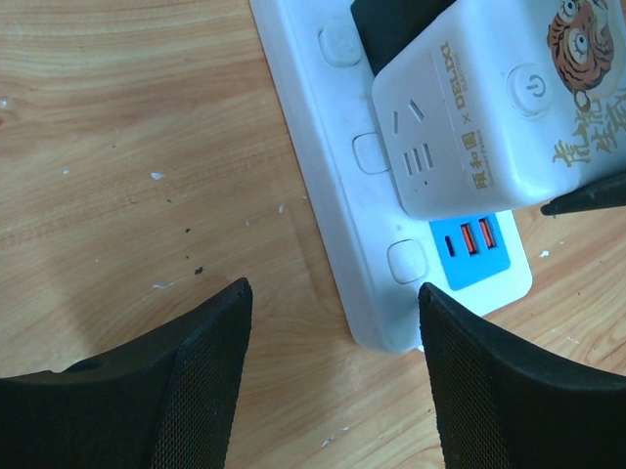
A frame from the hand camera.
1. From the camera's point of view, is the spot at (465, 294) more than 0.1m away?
Yes.
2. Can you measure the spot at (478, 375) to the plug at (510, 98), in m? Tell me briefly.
~0.067m
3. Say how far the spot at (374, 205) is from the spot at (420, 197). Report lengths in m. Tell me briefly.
Approximately 0.019m.
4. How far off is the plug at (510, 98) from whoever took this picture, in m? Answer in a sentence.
The camera is 0.101m from the plug at (510, 98).
